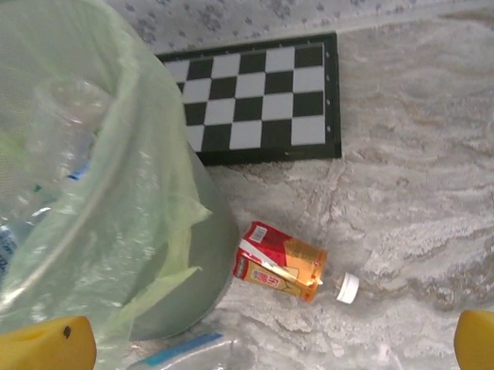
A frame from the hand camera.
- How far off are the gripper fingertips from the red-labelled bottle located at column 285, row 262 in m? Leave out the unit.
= 0.283
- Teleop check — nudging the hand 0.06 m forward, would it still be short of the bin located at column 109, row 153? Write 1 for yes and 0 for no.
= 1
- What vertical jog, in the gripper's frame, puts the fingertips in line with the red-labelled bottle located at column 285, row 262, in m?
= 0.151 down
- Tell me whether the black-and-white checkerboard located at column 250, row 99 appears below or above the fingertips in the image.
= above
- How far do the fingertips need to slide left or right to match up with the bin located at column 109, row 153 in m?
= 0.080 to the left
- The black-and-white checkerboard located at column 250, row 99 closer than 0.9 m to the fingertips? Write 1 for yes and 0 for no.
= 1
